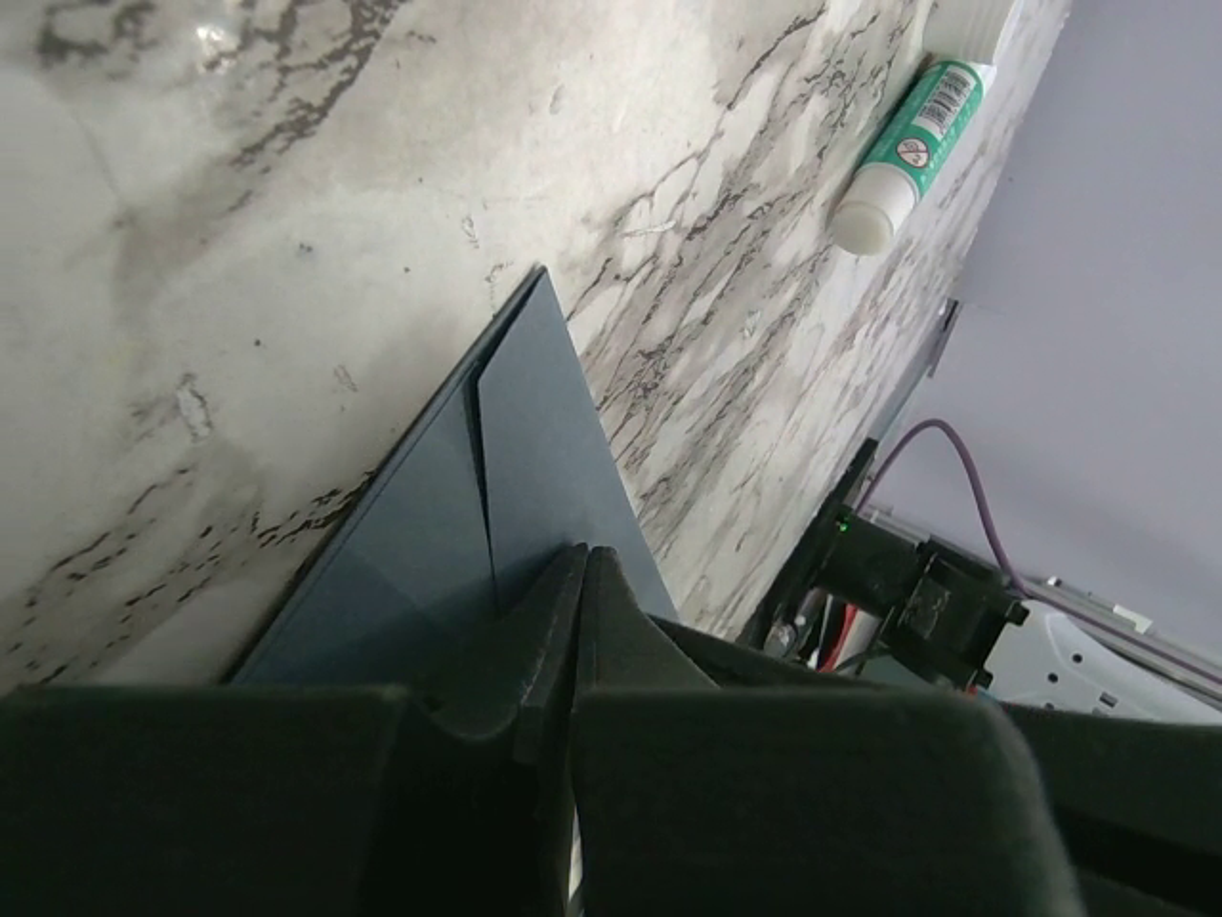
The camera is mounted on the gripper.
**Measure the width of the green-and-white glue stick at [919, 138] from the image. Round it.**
About 2 cm across.

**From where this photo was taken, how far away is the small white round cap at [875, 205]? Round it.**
It's 20 cm away.

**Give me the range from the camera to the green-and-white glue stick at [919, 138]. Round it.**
Its depth is about 21 cm.

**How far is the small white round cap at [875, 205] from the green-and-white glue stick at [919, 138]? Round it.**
Best guess: 3 cm.

